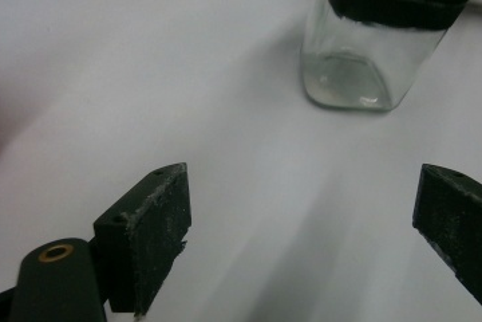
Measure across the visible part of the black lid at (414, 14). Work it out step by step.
Real size ≈ 6.4 cm
Edges: (336, 14), (458, 14)
Apparent size = 458 − 336 = 122 px
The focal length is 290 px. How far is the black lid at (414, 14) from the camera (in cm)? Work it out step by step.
Depth = focal length × real size / apparent size = 290 × 6.4 / 122 = 15.2 cm
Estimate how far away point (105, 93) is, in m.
0.19
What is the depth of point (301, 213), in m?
0.16
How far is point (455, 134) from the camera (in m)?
0.22
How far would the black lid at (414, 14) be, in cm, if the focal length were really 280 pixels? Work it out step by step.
Depth = focal length × real size / apparent size = 280 × 6.4 / 122 = 14.7 cm
